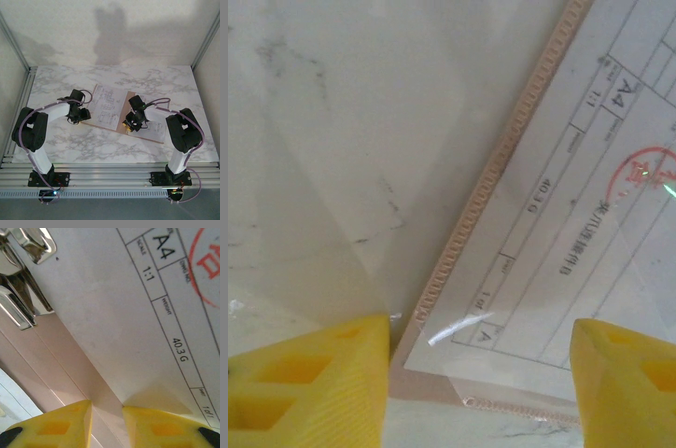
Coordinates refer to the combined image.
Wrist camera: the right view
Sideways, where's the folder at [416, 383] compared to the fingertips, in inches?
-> left 0.7 inches
